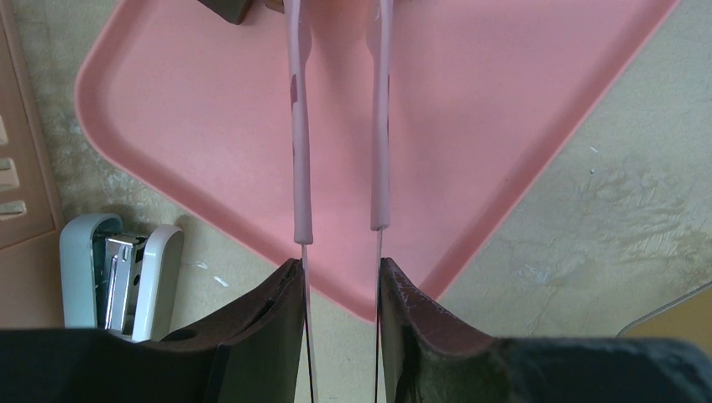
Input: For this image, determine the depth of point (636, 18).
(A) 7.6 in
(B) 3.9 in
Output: (A) 7.6 in
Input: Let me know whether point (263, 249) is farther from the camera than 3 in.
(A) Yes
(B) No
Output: (A) Yes
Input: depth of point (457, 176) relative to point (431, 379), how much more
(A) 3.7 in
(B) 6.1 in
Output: (B) 6.1 in
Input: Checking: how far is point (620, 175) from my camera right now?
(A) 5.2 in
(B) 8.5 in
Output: (B) 8.5 in
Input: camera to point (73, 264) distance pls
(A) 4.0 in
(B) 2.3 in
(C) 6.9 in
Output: (C) 6.9 in
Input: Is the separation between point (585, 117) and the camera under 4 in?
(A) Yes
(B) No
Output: (B) No
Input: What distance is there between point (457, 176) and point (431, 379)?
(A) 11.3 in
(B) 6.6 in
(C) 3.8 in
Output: (B) 6.6 in
